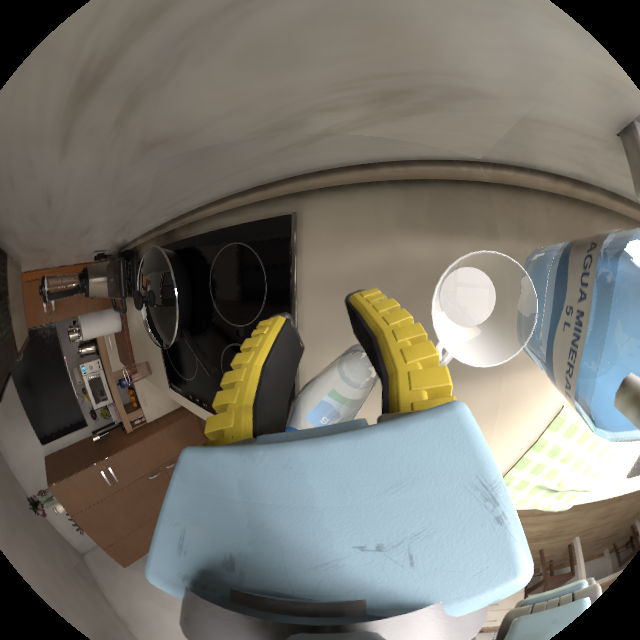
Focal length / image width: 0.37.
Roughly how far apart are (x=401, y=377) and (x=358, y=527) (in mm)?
48

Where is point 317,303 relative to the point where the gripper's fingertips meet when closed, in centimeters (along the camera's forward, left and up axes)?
(26.5, 0.6, 3.2)

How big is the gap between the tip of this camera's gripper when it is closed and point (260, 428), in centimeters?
7.8

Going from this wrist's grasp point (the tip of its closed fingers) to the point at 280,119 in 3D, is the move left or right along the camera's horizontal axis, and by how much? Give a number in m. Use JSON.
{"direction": "left", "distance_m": 0.041}

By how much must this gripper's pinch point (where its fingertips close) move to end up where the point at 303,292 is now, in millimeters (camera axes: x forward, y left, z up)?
(274, 31, 53)

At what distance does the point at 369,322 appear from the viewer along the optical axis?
10.4cm

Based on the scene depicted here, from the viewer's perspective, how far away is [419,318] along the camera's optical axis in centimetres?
33.2

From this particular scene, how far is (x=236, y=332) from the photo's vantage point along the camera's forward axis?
1.658 ft

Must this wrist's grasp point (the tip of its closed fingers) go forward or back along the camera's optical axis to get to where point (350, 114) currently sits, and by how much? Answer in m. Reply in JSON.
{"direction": "forward", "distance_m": 0.023}

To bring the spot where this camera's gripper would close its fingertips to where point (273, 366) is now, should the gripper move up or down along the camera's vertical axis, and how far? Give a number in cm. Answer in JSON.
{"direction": "down", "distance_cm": 1.7}

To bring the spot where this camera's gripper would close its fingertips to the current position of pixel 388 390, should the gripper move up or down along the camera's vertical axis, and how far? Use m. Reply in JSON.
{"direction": "down", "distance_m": 0.018}

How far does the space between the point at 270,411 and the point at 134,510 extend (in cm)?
311.3

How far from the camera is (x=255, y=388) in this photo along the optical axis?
0.090 meters

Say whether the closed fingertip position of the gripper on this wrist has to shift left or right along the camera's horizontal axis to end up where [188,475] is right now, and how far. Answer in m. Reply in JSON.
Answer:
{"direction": "left", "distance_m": 0.036}

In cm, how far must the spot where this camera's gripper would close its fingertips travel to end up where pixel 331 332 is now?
26.5

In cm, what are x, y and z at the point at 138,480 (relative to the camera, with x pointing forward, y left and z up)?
(155.9, 190.6, -168.5)

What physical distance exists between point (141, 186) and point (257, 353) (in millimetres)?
377

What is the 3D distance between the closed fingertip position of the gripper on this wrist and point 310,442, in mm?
95

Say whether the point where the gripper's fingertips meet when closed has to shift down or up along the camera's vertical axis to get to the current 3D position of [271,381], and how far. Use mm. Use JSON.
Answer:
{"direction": "down", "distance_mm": 23}

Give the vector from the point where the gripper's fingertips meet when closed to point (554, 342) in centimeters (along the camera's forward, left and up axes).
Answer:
(0.3, -21.6, -1.7)
